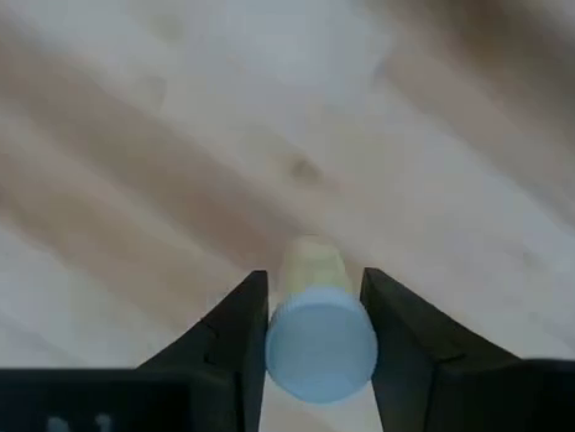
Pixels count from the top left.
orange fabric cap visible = N
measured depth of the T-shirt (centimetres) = not in view
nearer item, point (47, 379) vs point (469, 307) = point (47, 379)
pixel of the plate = can't see any plate
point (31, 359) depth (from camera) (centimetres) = 20
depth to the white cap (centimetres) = 9
